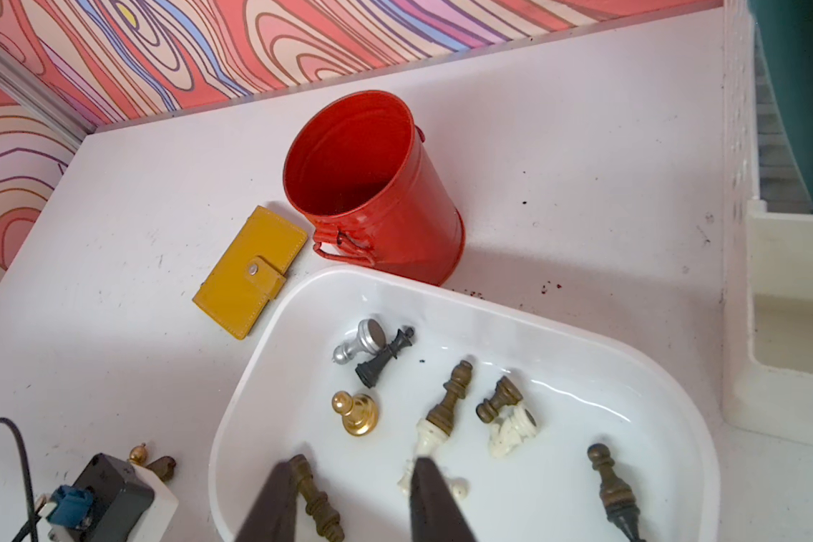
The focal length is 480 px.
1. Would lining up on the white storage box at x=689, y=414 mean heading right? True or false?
True.
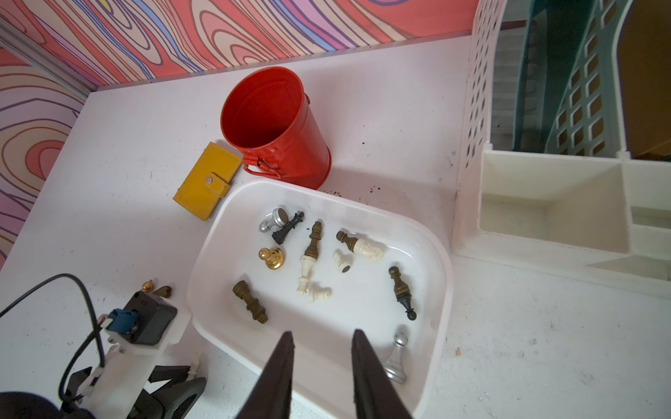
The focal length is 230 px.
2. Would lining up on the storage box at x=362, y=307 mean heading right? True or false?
True.
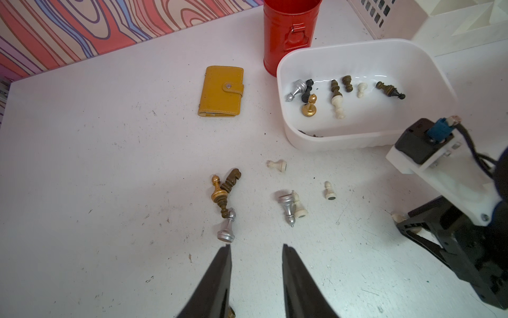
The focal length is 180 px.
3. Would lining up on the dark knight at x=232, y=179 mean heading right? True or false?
False.
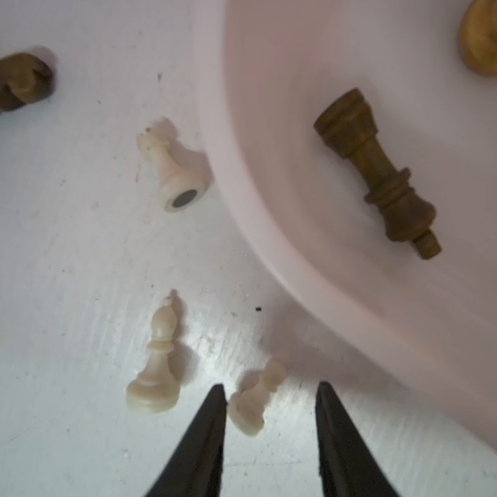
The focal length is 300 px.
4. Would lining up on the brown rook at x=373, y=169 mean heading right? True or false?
True.
